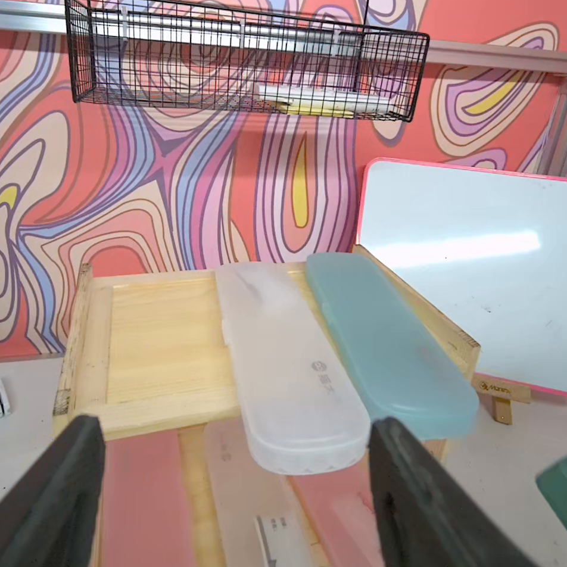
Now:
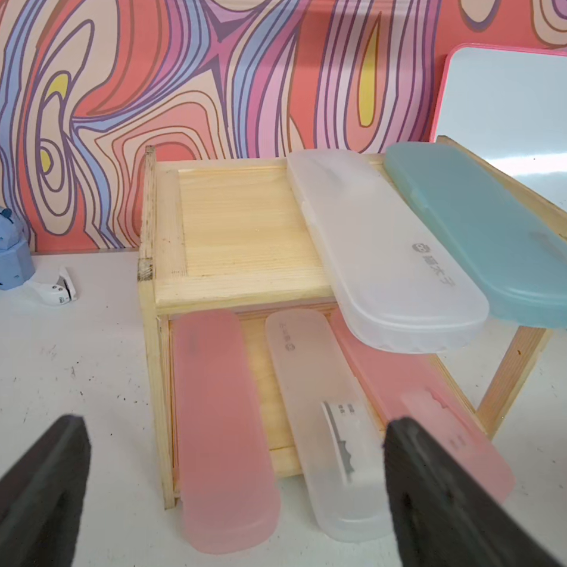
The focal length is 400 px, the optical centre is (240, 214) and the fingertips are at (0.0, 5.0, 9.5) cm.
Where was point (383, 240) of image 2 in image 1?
[286, 361]
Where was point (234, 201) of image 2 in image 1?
[163, 317]
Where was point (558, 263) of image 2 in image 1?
[436, 376]
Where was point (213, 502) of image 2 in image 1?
out of view
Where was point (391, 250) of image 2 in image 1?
[292, 371]
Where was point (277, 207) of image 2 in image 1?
[202, 323]
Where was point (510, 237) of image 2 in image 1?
[399, 350]
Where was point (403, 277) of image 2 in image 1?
[299, 398]
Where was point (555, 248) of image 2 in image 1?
[436, 360]
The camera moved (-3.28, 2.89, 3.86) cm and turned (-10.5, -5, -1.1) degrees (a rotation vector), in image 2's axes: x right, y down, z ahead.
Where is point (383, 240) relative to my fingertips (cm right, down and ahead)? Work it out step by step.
Same point in image 1: (286, 361)
Lens distortion: small
With the camera's turn undone = (286, 361) rotated by (10.5, 5, 1.1) degrees = (317, 285)
Disparity in x = 317 − 383 = -66 px
Pixels from centre = 317 − 240 = 77 px
Depth = (focal length × move right − pixels from centre × move ahead) ÷ disparity = (400 × (-3.28) − 77 × 3.86) ÷ (-66) = (-1312 − 297.22) ÷ (-66) = -1609.22 ÷ (-66) = 24.4 cm
Right of the camera = (x − centre x) × depth ÷ focal length = (383 − 240) × 24.4 ÷ 400 = 8.7 cm
Down from the camera = (y − centre y) × depth ÷ focal length = (240 − 214) × 24.4 ÷ 400 = 1.6 cm
Offset = (right, down, depth) − fingertips = (8.7, 1.6, 24.4) − (0.0, 5.0, 9.5) = (8.7, -3.4, 14.9) cm
Between the fingers? no
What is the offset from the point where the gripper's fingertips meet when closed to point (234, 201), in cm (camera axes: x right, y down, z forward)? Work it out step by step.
Same point in image 1: (163, 317)
Lens distortion: small, but non-square pixels can throw off triangulation
Depth by eye ≈ 32.9 cm
Right of the camera = (x − centre x) × depth ÷ focal length = (234 − 240) × 32.9 ÷ 400 = -0.5 cm
Down from the camera = (y − centre y) × depth ÷ focal length = (201 − 214) × 32.9 ÷ 400 = -1.1 cm
Offset = (right, down, depth) − fingertips = (-0.5, -1.1, 32.9) − (0.0, 5.0, 9.5) = (-0.5, -6.1, 23.4) cm
Between the fingers? no
